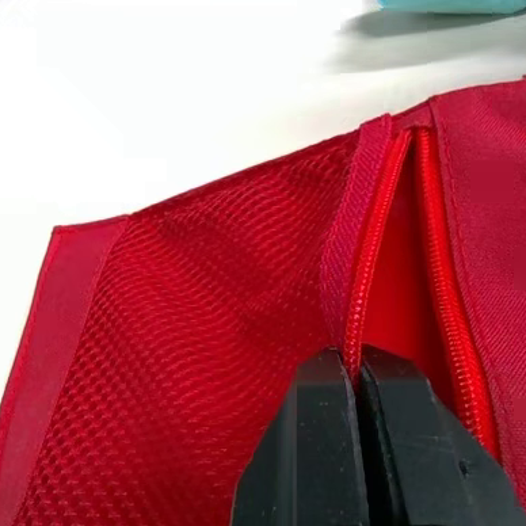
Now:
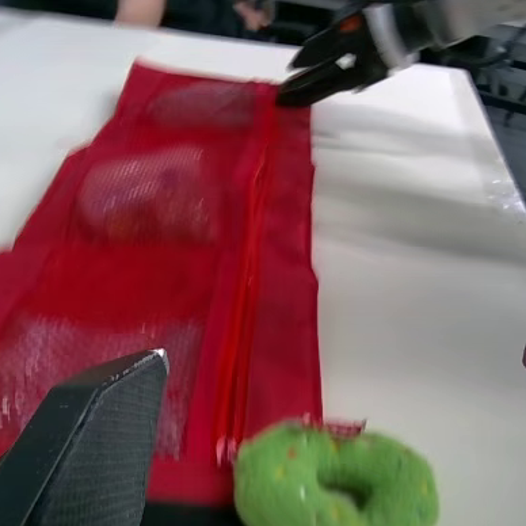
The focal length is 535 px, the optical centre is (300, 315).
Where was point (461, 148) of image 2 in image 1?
out of view
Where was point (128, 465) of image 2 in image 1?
on the gripper
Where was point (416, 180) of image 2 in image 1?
out of view
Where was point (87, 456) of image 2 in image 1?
on the gripper
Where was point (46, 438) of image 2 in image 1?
on the gripper
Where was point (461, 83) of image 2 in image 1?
out of view
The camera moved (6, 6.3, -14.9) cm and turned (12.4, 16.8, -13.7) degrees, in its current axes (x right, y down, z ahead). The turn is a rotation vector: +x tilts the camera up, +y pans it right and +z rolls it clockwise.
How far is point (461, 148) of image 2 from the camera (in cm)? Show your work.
In image 1: out of view, so can't triangulate
Depth by eye ≈ 47.7 cm
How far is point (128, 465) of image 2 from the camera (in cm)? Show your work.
In image 1: it moves with the camera, so can't triangulate
Depth by eye ≈ 7.9 cm
